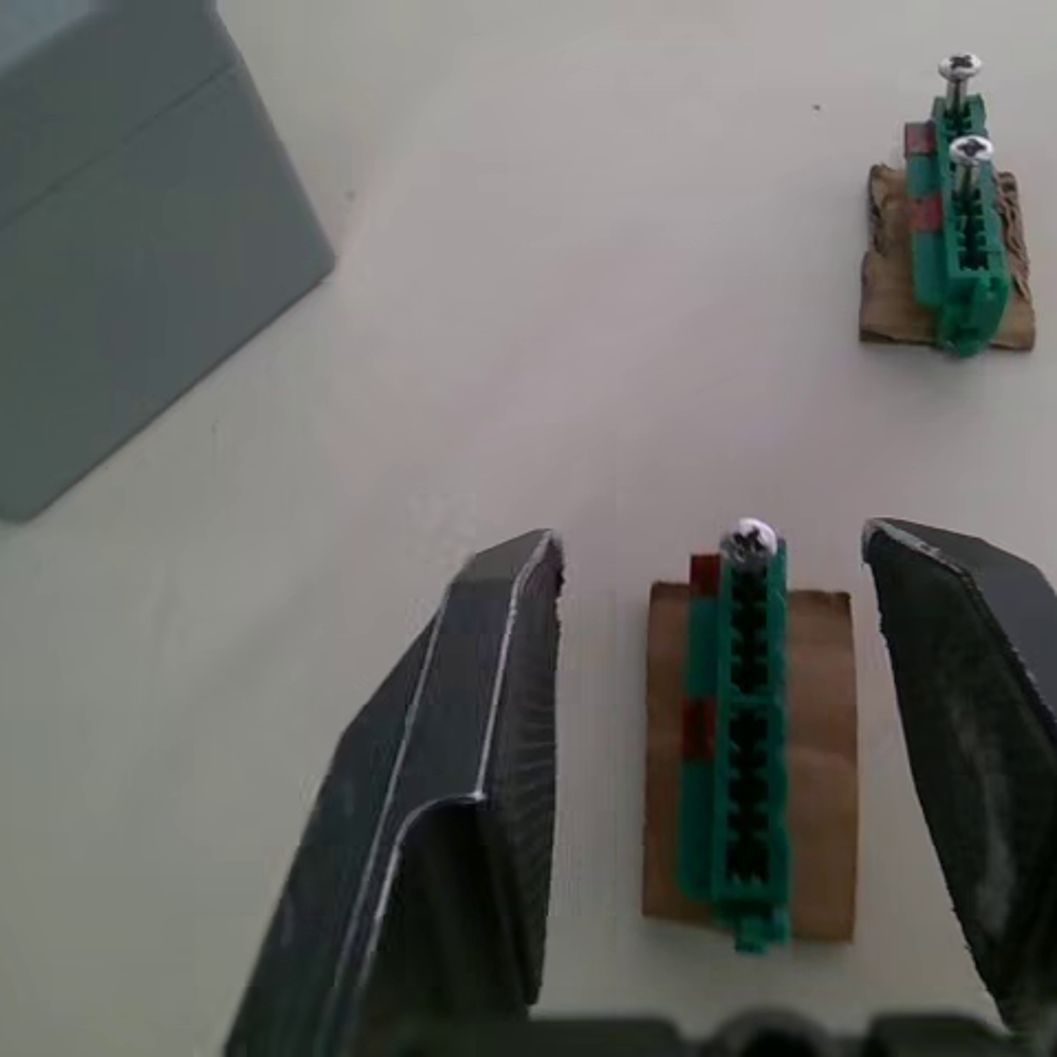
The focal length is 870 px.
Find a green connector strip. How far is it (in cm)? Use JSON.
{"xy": [747, 727], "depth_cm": 10.5}
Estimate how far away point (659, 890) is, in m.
0.10
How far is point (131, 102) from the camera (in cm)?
11.8
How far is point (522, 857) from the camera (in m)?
0.07
